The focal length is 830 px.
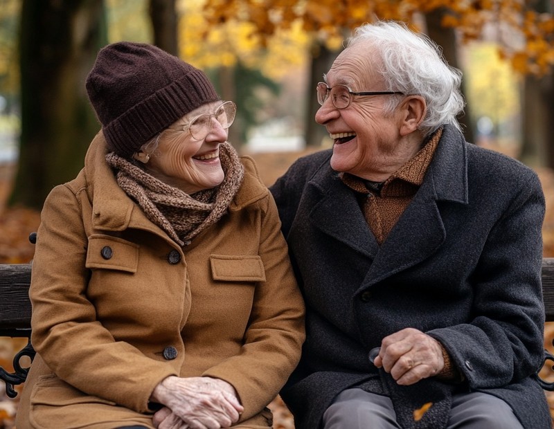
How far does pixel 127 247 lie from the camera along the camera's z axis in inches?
128

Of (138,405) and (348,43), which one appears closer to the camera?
(138,405)

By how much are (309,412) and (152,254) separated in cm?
89

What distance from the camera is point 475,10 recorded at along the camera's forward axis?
7398mm

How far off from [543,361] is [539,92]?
12.8 metres

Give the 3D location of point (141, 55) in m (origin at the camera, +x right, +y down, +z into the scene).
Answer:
(-0.55, -0.64, 3.36)

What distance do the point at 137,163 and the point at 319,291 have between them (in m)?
0.94

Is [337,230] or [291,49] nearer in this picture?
[337,230]

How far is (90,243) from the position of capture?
3.20m

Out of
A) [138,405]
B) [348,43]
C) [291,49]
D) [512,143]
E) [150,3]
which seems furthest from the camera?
[512,143]

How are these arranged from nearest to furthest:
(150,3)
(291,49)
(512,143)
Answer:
1. (150,3)
2. (291,49)
3. (512,143)

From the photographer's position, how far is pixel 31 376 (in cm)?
336

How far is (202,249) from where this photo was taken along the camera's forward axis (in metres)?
3.40

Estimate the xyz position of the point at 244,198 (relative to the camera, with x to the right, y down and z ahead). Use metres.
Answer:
(-0.14, -0.06, 3.43)

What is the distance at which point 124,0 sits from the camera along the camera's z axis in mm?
24984

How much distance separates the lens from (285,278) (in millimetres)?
3496

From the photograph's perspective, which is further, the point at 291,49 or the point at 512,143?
the point at 512,143

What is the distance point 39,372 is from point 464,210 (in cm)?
183

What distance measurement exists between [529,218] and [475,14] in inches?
183

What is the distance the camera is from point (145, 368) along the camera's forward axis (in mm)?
3078

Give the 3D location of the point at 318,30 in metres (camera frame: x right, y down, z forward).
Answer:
(0.36, -1.62, 7.30)

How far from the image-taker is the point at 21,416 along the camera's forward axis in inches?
125

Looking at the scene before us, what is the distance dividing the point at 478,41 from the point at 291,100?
162 feet
